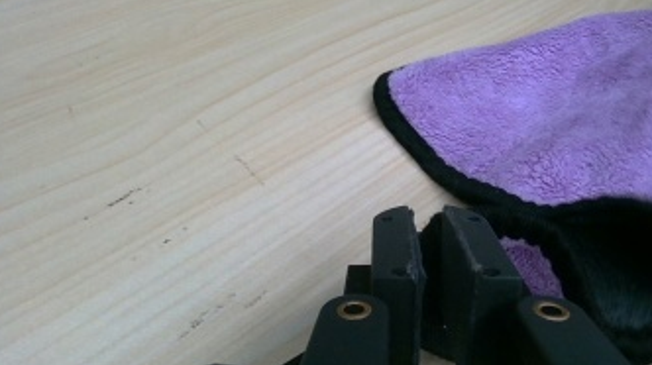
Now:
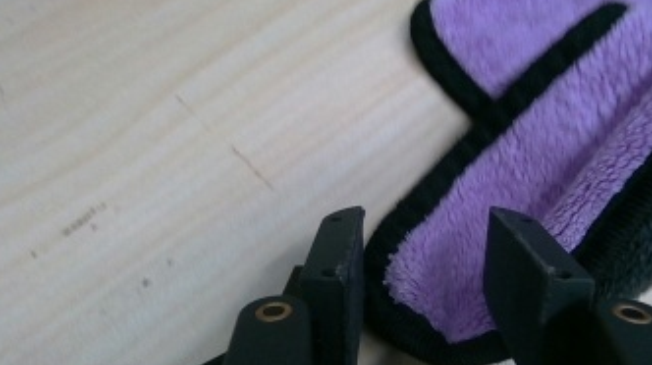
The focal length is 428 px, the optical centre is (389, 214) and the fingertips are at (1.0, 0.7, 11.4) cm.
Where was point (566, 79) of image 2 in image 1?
[487, 134]
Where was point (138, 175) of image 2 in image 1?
[165, 170]
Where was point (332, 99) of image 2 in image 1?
[311, 129]
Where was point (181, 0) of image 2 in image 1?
[205, 57]
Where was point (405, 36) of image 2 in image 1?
[369, 97]
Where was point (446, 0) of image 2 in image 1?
[400, 75]
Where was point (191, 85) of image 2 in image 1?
[208, 113]
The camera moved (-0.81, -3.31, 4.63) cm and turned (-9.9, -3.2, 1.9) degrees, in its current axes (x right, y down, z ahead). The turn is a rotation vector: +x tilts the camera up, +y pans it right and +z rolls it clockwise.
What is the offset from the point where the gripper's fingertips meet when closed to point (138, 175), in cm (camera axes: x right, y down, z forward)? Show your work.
In image 1: (165, 170)
Lens distortion: small
Corrected for the turn = (165, 170) rotated by (9.9, 3.2, -1.9) degrees = (186, 103)
Disparity in y = 103 - 175 = -72 px
Pixels from centre = 103 - 214 = -111 px
Depth = (focal length · move down - pixels from centre · move ahead) / disparity = (428 · (-3.31) - (-111) · 4.63) / (-72) = (-1416.68 - (-513.93)) / (-72) = -902.75 / (-72) = 12.5 cm
Right of the camera = (x - centre x) · depth / focal length = (138 - 389) · 12.5 / 428 = -7.3 cm
Down from the camera = (y - centre y) · depth / focal length = (175 - 214) · 12.5 / 428 = -1.1 cm
Offset = (right, down, depth) - fingertips = (-7.3, -1.1, 12.5) - (1.0, 0.7, 11.4) = (-8.3, -1.8, 1.1) cm
Between the fingers? no
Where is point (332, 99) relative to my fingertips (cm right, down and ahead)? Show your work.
In image 1: (311, 129)
Lens distortion: small
Corrected for the turn = (311, 129) rotated by (9.9, 3.2, -1.9) degrees = (328, 52)
Disparity in y = 52 - 99 = -47 px
Pixels from centre = 52 - 214 = -162 px
Depth = (focal length · move down - pixels from centre · move ahead) / disparity = (428 · (-3.31) - (-162) · 4.63) / (-47) = (-1416.68 - (-750.06)) / (-47) = -666.62 / (-47) = 14.2 cm
Right of the camera = (x - centre x) · depth / focal length = (332 - 389) · 14.2 / 428 = -1.9 cm
Down from the camera = (y - centre y) · depth / focal length = (99 - 214) · 14.2 / 428 = -3.8 cm
Offset = (right, down, depth) - fingertips = (-1.9, -3.8, 14.2) - (1.0, 0.7, 11.4) = (-2.9, -4.5, 2.8) cm
Between the fingers? no
